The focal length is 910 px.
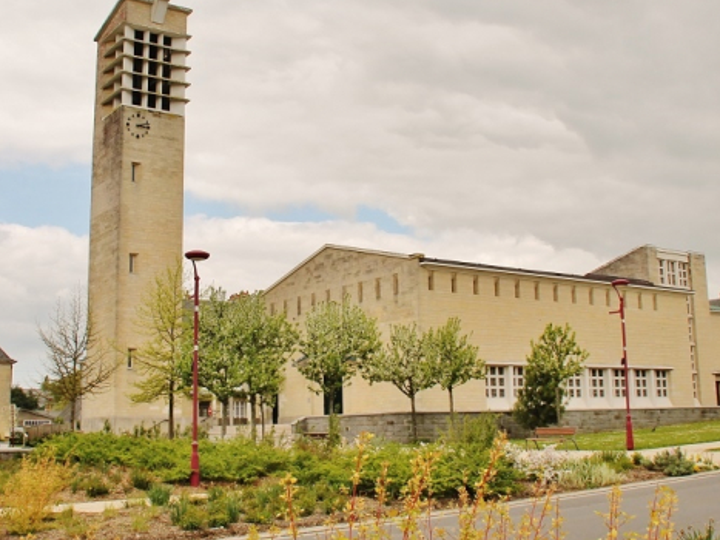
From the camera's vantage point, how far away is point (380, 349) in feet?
127

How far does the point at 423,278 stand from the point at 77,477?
23.9 meters

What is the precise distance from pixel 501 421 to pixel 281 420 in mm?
14715

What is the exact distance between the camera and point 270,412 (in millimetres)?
51124

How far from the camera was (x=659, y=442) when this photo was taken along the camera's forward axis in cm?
3284

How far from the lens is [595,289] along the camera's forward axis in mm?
49474

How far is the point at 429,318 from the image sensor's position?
41824mm

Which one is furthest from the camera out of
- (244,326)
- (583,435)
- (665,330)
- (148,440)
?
(665,330)

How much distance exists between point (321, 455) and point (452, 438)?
132 inches

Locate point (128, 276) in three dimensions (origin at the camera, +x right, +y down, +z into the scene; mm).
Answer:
(-10929, 328, 42670)

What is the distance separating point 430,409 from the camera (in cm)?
4111

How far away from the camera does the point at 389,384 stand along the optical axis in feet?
141

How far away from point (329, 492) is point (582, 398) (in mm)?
31713

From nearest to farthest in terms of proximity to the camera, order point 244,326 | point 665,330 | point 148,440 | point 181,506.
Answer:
point 181,506 < point 148,440 < point 244,326 < point 665,330

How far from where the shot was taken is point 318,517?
52.6 feet

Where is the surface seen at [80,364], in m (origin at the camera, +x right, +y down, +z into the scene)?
(-12.02, 4.08, 38.86)

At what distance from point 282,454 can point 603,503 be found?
8113 millimetres

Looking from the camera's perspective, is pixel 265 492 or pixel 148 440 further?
pixel 148 440

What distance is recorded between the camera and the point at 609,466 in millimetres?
22454

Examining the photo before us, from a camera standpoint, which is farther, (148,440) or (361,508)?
(148,440)

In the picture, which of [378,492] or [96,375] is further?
[96,375]

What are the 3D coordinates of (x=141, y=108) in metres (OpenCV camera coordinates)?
(-10.91, -8.03, 44.94)

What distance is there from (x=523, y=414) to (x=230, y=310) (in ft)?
44.9
